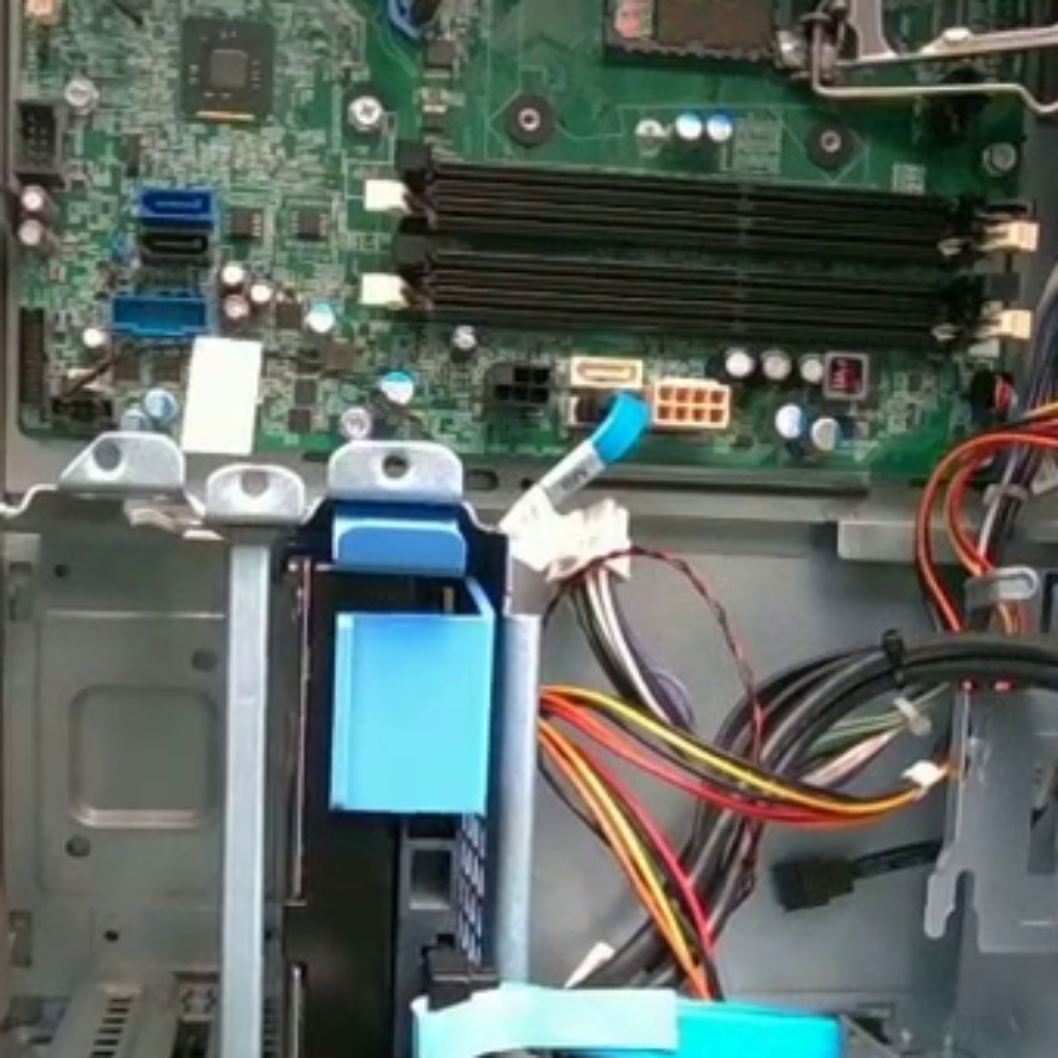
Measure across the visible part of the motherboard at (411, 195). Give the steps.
Physical size ≈ 24.1 cm
Endpoints: (17, 195), (1013, 195)
Apparent size = 1013 − 17 = 996 px
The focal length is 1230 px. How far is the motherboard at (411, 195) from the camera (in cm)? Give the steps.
Distance = focal length × physical size / apparent size = 1230 × 24.1 / 996 = 29.8 cm
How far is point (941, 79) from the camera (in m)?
0.293
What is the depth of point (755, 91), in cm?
29.6
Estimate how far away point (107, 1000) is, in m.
0.294
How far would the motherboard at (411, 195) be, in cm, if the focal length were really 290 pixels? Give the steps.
Distance = focal length × physical size / apparent size = 290 × 24.1 / 996 = 7.0 cm
